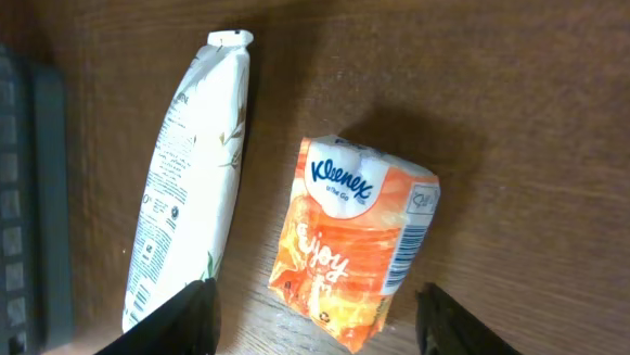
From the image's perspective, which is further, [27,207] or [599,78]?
[27,207]

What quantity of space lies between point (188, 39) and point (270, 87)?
0.284ft

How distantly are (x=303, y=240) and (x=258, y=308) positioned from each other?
0.270 feet

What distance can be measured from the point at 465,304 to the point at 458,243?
0.02m

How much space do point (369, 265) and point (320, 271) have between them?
0.02 meters

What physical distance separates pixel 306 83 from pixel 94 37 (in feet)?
0.86

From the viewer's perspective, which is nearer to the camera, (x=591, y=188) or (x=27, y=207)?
(x=591, y=188)

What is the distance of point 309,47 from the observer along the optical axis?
17.2 cm

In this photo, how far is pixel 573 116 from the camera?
11.1cm

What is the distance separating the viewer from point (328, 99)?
16.7 centimetres

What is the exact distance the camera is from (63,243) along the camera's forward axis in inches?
14.89

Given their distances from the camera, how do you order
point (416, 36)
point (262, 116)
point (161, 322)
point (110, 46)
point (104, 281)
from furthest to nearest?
point (104, 281) → point (110, 46) → point (262, 116) → point (416, 36) → point (161, 322)

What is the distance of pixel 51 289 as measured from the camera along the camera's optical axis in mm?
373

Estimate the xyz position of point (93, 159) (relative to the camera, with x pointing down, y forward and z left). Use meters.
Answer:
(-0.018, 0.335, 0.214)

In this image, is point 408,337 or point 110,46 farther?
point 110,46

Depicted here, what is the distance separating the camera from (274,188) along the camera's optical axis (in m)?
0.19

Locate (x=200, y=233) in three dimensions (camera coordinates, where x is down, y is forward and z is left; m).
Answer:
(0.030, 0.185, 0.061)

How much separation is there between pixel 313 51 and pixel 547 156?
0.357ft

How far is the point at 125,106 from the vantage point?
0.29m

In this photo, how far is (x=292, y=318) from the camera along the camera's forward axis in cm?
18.9

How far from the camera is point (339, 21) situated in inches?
6.32

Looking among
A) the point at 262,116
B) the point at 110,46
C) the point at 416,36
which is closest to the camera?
the point at 416,36

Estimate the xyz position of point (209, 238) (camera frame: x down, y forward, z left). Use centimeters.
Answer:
(3.2, 18.6, 5.6)
